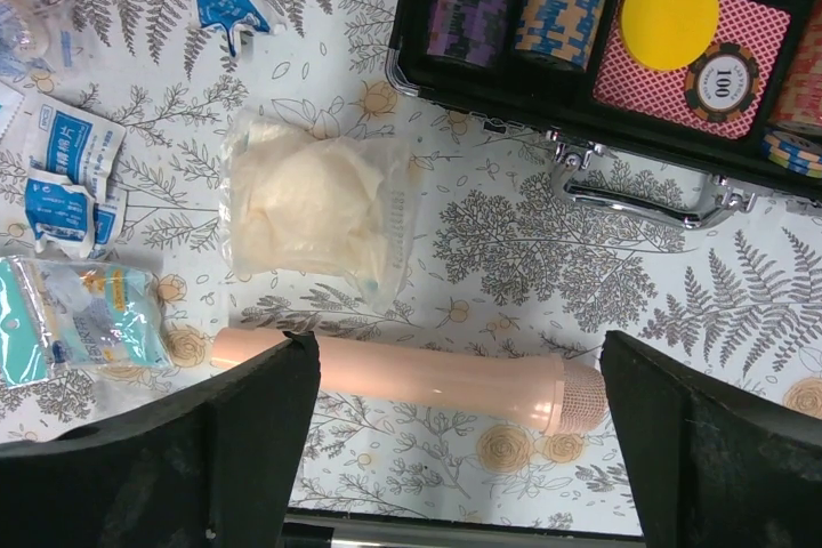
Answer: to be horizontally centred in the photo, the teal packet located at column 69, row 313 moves right.
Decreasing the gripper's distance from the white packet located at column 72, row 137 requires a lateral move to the left.
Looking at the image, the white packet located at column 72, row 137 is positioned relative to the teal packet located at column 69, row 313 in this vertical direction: up.
